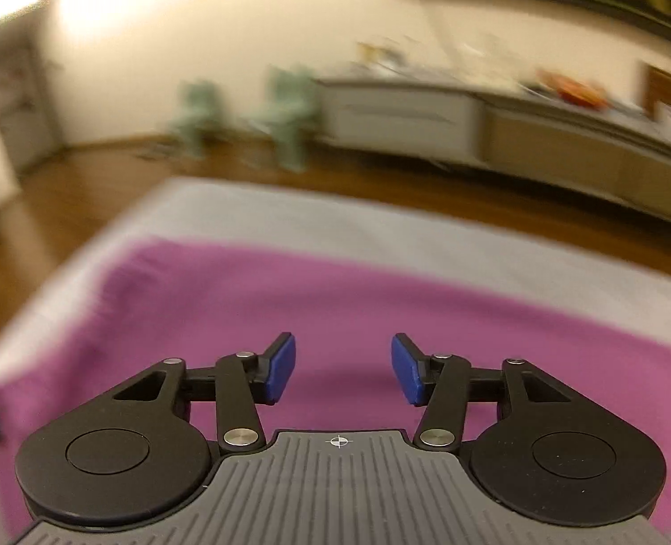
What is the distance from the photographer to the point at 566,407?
0.198 ft

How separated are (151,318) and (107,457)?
34.0cm

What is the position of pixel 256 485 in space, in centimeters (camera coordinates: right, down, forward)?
(-1.4, 3.7, 4.8)

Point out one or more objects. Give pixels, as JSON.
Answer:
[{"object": "garment", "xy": [336, 305]}]

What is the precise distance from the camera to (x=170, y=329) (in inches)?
12.96

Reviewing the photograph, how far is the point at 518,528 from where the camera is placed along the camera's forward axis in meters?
0.035

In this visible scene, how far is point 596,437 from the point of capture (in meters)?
0.048

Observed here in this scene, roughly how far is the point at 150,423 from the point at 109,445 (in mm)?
11

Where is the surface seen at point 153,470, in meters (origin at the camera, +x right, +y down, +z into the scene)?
(-0.034, 0.037, 0.047)

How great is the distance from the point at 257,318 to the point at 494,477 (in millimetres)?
306

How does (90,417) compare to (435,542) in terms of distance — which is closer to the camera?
(435,542)

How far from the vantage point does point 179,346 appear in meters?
0.311

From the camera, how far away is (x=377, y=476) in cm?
5.0

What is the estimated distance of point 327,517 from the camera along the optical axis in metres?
0.042

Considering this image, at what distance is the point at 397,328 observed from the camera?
30.4cm

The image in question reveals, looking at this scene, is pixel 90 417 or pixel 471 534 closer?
pixel 471 534

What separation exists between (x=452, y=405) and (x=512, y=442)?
18 millimetres
